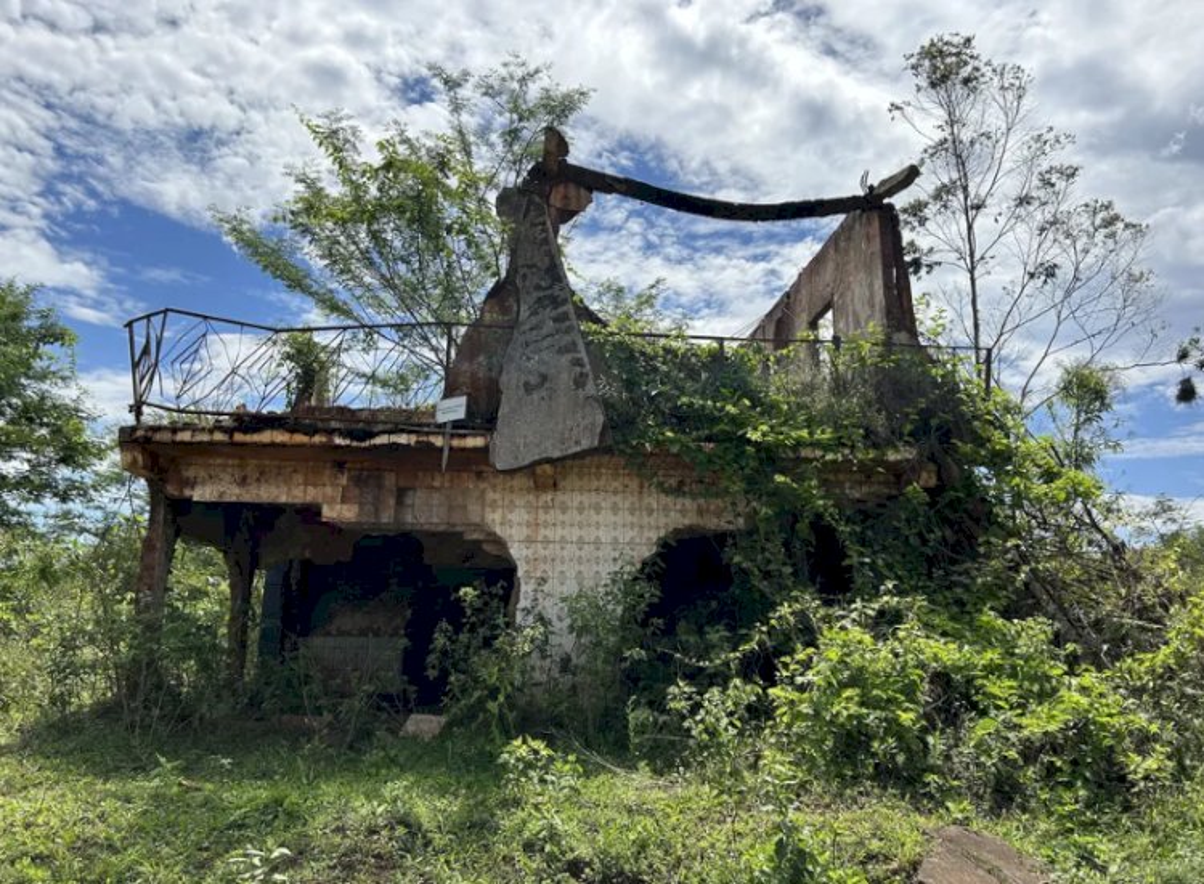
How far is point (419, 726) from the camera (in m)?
7.176
